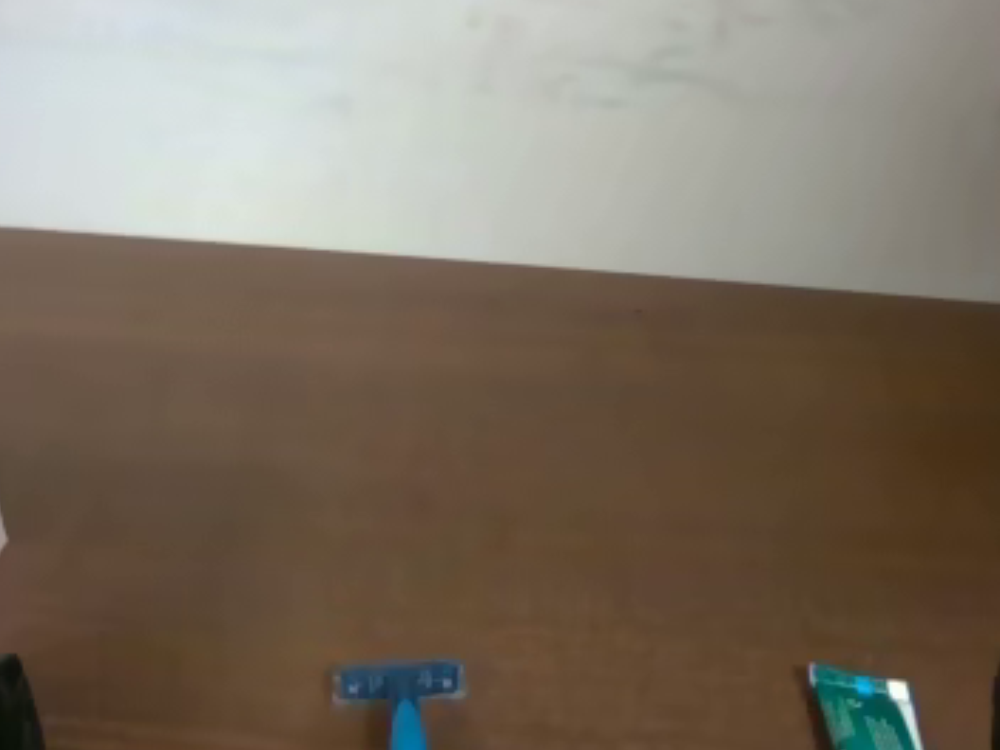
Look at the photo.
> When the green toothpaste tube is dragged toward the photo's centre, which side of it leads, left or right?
left
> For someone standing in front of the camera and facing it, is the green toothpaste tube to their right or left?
left
